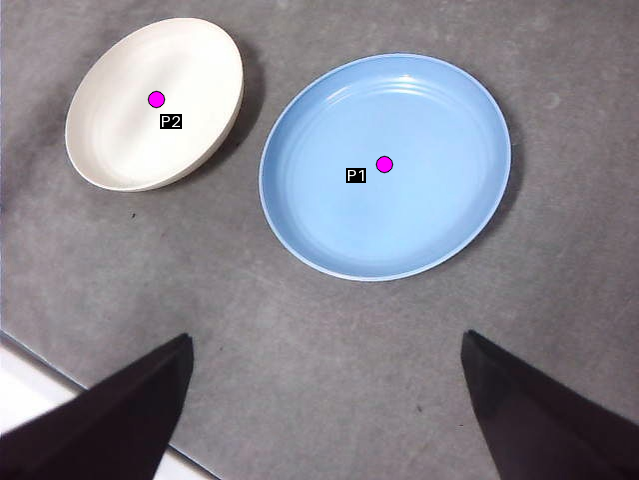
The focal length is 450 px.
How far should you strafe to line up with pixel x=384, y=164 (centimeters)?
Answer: right: 4.8
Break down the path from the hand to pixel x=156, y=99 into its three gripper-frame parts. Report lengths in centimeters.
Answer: left: 18.0, then up: 3.6, then forward: 39.1
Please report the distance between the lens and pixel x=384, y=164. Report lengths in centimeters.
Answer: 37.8
